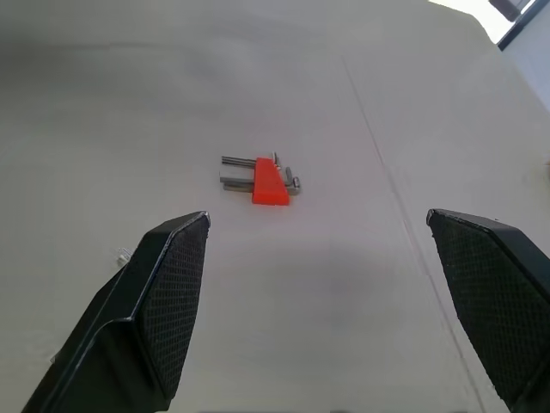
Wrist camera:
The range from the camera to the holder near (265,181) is 294 millimetres.
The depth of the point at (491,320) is 73 millimetres.
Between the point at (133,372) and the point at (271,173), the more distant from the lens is the point at (271,173).
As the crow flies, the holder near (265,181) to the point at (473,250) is 223 millimetres.
